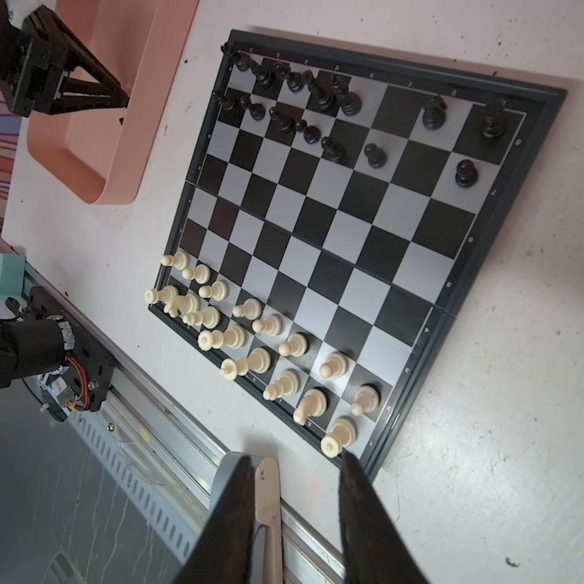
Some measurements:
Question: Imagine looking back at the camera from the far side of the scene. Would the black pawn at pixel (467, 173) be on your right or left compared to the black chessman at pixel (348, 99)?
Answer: Left.

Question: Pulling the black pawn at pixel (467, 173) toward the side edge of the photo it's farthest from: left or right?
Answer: Left.

